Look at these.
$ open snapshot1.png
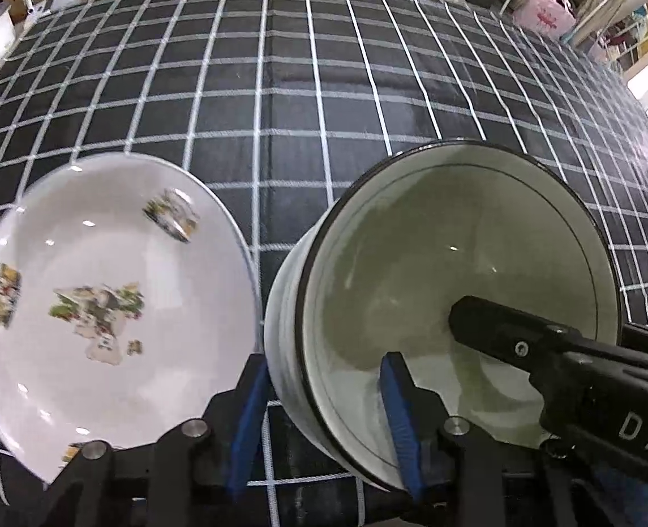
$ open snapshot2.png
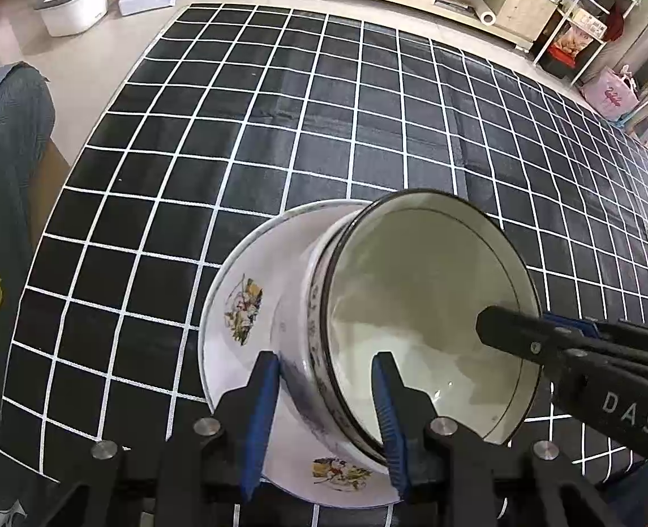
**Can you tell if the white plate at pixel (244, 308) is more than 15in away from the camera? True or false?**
false

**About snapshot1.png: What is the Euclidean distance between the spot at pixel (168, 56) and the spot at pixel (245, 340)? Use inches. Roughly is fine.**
~11in

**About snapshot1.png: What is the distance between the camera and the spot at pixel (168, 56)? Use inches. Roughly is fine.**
~10in

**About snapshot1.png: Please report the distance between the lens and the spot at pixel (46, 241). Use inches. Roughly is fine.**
~6in

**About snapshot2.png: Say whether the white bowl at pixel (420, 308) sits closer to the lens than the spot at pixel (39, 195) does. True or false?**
true

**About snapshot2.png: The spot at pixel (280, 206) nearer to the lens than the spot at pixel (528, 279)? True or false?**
false

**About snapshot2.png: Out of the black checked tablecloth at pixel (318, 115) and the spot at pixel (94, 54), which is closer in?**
the black checked tablecloth at pixel (318, 115)

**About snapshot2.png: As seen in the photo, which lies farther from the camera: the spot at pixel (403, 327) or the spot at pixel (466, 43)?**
the spot at pixel (466, 43)

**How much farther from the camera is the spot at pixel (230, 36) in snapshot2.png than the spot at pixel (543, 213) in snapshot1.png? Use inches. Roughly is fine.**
9in

